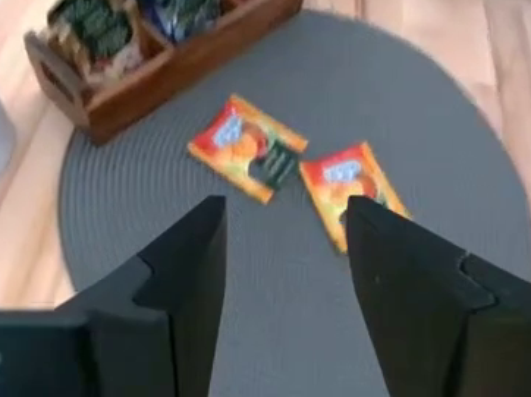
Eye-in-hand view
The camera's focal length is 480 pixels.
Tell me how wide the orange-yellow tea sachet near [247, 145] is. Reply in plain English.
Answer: I'd say 7.4 cm.
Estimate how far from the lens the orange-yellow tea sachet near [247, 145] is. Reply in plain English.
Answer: 37.8 cm or so.
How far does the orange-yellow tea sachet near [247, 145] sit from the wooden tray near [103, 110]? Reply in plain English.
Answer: They're about 11.3 cm apart.
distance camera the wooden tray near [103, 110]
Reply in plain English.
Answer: I'd say 33.9 cm.
